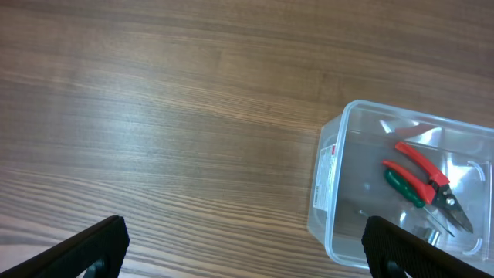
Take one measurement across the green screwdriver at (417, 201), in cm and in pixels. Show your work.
Actual span ≈ 14.1 cm
Opposite edges: (386, 170), (449, 233)
Span in the image = sqrt((449 - 386)^2 + (233 - 170)^2) = 89 px
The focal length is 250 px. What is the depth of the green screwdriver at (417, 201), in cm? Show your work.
Depth = focal length * actual span / span in the image = 250 * 14.1 / 89 = 39.6 cm
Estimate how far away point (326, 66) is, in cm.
39.7
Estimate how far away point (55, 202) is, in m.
0.334
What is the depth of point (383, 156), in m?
0.385
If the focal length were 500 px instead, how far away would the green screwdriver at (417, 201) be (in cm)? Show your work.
Depth = focal length * actual span / span in the image = 500 * 14.1 / 89 = 79.2 cm
